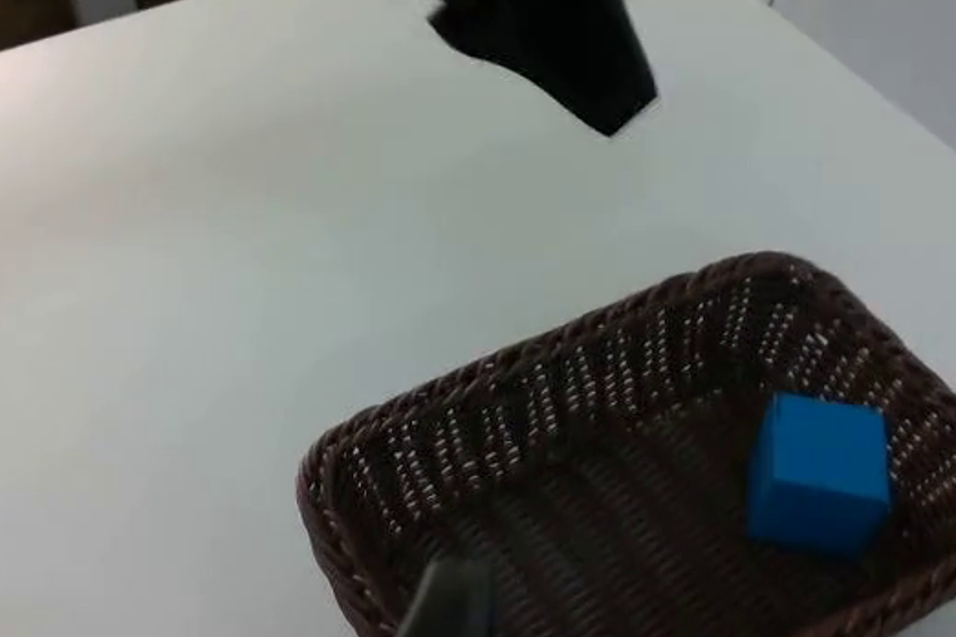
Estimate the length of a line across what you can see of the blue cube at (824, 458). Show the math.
Actual size ≈ 7.0 cm
Edges: (809, 549), (834, 403)
Apparent size = sqrt((834 - 809)^2 + (549 - 403)^2) = 148 px
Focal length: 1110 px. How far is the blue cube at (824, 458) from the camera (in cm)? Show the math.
Distance = focal length * actual size / apparent size = 1110 * 7.0 / 148 = 52.5 cm
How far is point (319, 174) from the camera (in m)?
0.699
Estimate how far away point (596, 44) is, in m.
0.320
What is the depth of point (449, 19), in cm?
31.8
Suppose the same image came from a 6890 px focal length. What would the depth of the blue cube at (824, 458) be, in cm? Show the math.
Distance = focal length * actual size / apparent size = 6890 * 7.0 / 148 = 325.9 cm
